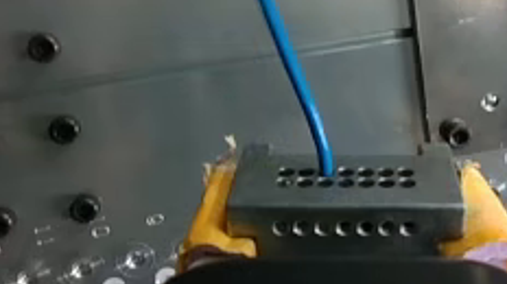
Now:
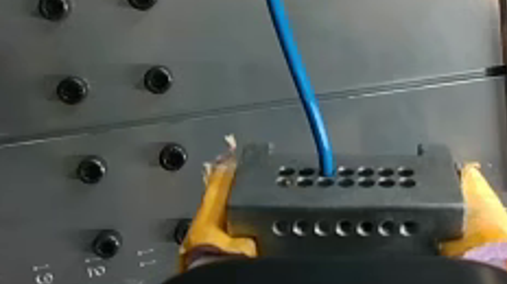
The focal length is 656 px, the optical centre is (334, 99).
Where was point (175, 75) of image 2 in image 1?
[62, 42]
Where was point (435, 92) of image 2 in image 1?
[341, 57]
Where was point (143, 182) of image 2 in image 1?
[35, 157]
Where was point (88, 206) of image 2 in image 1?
out of view
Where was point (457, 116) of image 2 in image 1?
[364, 81]
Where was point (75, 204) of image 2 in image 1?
out of view
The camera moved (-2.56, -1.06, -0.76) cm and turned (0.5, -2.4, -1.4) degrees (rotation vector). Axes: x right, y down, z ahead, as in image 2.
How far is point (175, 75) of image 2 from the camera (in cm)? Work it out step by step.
Match in image 1: (62, 42)
Lens distortion: small
Without the rotation = (62, 42) rotated by (-0.5, 2.4, 1.4) degrees = (95, 42)
Shift in x = 95 − 175 = -80 px
Pixels from centre = 95 − 334 = -239 px
Depth = (focal length × move right − pixels from centre × move ahead) / shift = (656 × (-2.56) − (-239) × (-0.76)) / (-80) = (-1679.36 − 181.64) / (-80) = -1861 / (-80) = 23.3 cm
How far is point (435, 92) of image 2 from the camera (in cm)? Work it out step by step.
Match in image 1: (341, 57)
Lens distortion: small
Without the rotation = (341, 57) rotated by (-0.5, 2.4, 1.4) degrees = (369, 63)
Shift in x = 369 − 435 = -66 px
Pixels from centre = 369 − 334 = 35 px
Depth = (focal length × move right − pixels from centre × move ahead) / shift = (656 × (-2.56) − 35 × (-0.76)) / (-66) = (-1679.36 − (-26.6)) / (-66) = -1652.76 / (-66) = 25.0 cm
